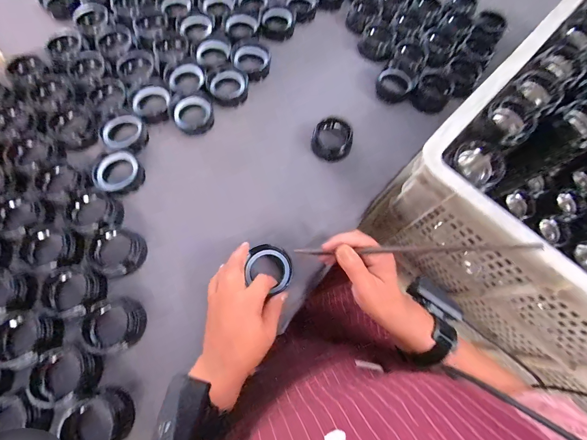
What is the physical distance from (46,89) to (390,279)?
0.59 meters

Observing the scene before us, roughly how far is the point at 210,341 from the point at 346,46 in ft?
1.91

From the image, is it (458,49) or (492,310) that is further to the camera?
(458,49)

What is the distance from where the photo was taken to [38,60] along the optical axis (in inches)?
18.64

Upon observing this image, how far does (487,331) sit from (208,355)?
52.6 centimetres

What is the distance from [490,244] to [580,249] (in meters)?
0.30

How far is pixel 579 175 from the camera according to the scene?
56.8 centimetres

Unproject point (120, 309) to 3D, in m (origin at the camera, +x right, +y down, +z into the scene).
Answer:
(-0.222, 0.115, 0.365)

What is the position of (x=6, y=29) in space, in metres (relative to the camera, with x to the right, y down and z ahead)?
(-0.546, -0.363, 0.539)

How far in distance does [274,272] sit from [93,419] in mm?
258

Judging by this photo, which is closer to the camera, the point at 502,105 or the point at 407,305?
the point at 407,305

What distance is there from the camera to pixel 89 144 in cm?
44.5

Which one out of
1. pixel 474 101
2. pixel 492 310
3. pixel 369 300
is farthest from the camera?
pixel 492 310

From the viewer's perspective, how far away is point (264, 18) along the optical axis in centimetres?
53.6

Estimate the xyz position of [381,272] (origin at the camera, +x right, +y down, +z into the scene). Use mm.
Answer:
(100, 59, 320)

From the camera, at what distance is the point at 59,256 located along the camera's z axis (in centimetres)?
37.6

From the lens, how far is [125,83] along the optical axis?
0.46m

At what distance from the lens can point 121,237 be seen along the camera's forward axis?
0.39 m

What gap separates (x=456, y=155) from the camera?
36.0cm

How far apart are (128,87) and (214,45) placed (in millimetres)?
166

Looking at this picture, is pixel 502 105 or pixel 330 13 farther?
pixel 330 13

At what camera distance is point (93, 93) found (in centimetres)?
45.4

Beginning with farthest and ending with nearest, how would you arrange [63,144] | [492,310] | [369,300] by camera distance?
1. [492,310]
2. [63,144]
3. [369,300]
